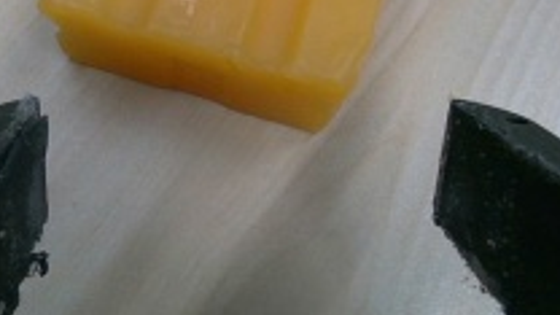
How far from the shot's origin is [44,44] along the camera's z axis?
142mm

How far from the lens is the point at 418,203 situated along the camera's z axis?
0.146 metres

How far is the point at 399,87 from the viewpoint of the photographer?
0.505 ft

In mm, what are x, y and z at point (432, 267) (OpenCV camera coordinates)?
(34, 25, 142)

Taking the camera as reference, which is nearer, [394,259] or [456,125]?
[456,125]

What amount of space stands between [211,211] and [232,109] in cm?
2.6

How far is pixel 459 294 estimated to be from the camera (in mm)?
141

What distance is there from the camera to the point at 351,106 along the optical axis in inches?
5.92

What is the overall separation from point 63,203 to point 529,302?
0.096 meters

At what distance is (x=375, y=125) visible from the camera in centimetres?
15.0

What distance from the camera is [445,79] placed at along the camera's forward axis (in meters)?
0.156

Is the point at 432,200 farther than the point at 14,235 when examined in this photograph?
Yes

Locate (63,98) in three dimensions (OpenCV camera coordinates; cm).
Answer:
(-5.4, -1.5, 13.9)

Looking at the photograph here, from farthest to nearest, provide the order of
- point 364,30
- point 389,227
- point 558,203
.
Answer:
point 389,227, point 364,30, point 558,203

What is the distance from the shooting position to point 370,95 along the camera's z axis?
0.499ft

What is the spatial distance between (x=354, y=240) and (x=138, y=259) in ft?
0.163

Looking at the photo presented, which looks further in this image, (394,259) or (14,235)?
(394,259)

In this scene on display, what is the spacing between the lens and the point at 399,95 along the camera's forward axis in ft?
0.503

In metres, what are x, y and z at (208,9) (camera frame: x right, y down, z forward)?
(-0.015, -0.031, 0.119)

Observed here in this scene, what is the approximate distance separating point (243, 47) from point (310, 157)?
0.125ft

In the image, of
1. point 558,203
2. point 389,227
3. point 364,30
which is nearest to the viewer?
point 558,203
